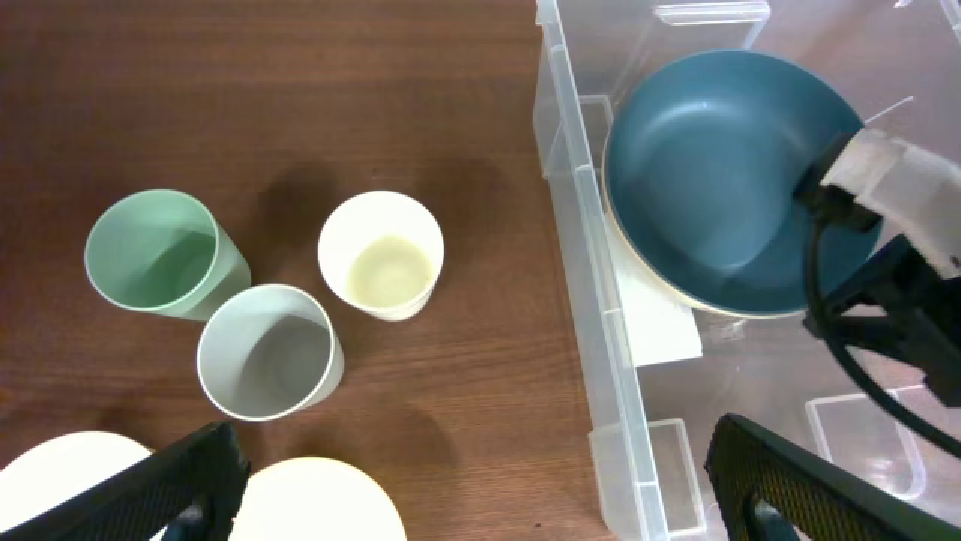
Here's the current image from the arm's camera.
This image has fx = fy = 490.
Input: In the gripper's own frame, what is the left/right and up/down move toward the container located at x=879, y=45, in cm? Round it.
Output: 30 cm right; 7 cm up
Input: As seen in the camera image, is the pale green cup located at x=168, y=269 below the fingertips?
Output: No
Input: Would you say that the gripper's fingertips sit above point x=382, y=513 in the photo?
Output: Yes
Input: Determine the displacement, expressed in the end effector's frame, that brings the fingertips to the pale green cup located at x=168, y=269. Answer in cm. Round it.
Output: 23 cm left; 8 cm down; 24 cm forward
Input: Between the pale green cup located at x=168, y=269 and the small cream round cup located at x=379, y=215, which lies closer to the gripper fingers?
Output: The small cream round cup
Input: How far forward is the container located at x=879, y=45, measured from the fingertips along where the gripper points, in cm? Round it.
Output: 33 cm
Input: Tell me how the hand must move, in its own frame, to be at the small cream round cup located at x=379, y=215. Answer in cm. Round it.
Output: 7 cm left; 4 cm down; 24 cm forward
